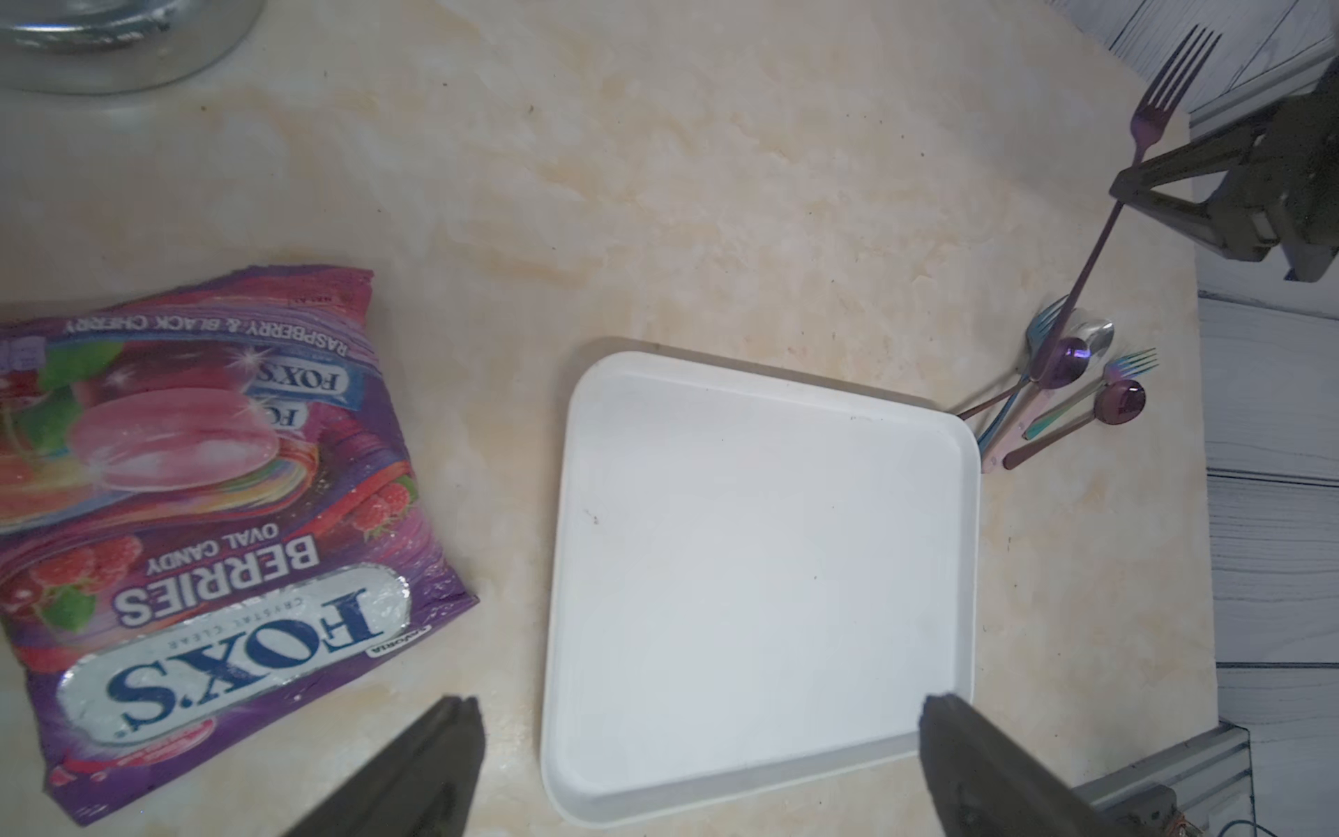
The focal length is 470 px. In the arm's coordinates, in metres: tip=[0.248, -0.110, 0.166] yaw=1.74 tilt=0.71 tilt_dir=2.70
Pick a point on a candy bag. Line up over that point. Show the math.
Candy bag: at (225, 565)
Going straight down, the gripper lands at: (547, 580)
Error right in the image ≈ -0.114 m
Error up in the image ≈ 0.018 m
Image right, in the arm's axes = (cos(yaw), sin(yaw)) = (cos(1.74), sin(1.74)) = (-0.168, 0.986)
Image up, in the arm's axes = (-sin(yaw), cos(yaw)) = (-0.986, -0.168)
Move = error right · image right + error up · image up = -0.114 · (-0.168, 0.986) + 0.018 · (-0.986, -0.168) = (0.001, -0.115) m
New position = tip + move = (0.248, -0.110) + (0.001, -0.115) = (0.249, -0.225) m
Distance to move = √(0.001² + (-0.115)²) = 0.115 m
Lined up to begin with (within 0.02 m)? 0.115 ≥ 0.02, so no
